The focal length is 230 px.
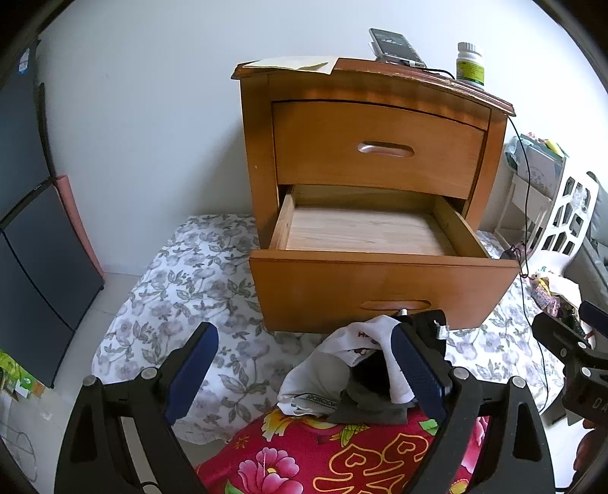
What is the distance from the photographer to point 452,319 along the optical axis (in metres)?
0.30

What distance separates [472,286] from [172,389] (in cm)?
33.5

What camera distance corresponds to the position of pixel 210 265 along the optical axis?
636mm

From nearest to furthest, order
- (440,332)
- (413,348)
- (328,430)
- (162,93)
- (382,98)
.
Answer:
(413,348) → (328,430) → (440,332) → (382,98) → (162,93)

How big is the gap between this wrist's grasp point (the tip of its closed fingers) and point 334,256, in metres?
0.13

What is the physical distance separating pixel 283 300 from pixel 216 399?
0.26 metres

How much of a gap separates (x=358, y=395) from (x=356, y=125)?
1.211 ft

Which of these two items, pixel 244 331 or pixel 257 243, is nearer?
pixel 244 331

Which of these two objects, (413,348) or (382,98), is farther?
(382,98)

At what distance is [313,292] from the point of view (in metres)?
0.28

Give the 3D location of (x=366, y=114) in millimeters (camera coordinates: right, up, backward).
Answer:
(98, 226, -299)

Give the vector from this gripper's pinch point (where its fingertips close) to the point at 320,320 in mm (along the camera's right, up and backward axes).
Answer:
(24, -48, -187)

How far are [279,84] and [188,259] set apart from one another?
1.852ft

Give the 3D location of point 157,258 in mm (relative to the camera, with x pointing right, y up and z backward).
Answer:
(-487, 7, -669)

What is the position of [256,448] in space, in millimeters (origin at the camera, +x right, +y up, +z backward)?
(-49, -196, -182)

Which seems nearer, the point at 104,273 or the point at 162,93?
the point at 162,93

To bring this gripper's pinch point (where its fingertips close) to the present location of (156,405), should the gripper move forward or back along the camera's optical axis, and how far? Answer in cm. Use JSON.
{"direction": "back", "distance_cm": 7.6}

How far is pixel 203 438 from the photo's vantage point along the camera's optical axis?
29.7cm

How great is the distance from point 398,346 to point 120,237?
1434mm

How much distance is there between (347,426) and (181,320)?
0.45 metres

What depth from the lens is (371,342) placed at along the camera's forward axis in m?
0.24

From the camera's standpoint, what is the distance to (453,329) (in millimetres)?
321

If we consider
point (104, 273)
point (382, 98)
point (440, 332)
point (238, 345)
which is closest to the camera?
point (440, 332)

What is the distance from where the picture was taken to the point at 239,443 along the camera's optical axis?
19.5 cm

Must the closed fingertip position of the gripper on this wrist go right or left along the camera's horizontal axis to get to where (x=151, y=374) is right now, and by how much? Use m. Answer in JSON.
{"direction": "left", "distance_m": 0.056}

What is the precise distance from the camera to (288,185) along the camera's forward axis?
458 mm

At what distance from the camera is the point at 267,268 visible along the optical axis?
10.22 inches
